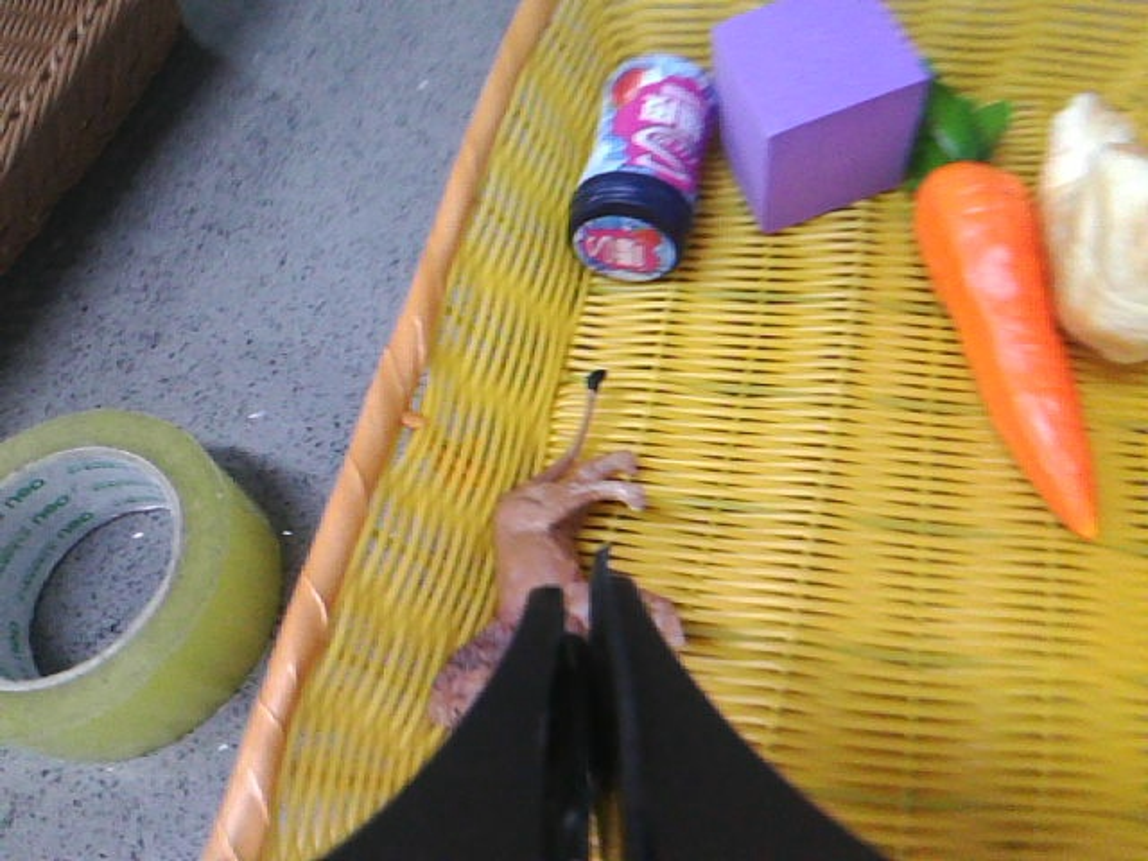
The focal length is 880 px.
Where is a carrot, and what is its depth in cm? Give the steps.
Location: (974, 219)
Edge pixels: (960, 160), (1045, 499)
Apparent span = √((1045 − 960)² + (499 − 160)²) = 349 px
Actual span ≈ 12.6 cm
Depth = focal length × actual span ÷ apparent span = 880 × 12.6 ÷ 349 = 31.8 cm
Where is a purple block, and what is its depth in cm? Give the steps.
Location: (822, 79)
Edge pixels: (721, 135), (922, 62)
Apparent span = √((922 − 721)² + (135 − 62)²) = 214 px
Actual span ≈ 8.0 cm
Depth = focal length × actual span ÷ apparent span = 880 × 8.0 ÷ 214 = 32.9 cm
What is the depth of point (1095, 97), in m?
0.304
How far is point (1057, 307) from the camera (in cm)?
29.7
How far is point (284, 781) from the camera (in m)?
0.229
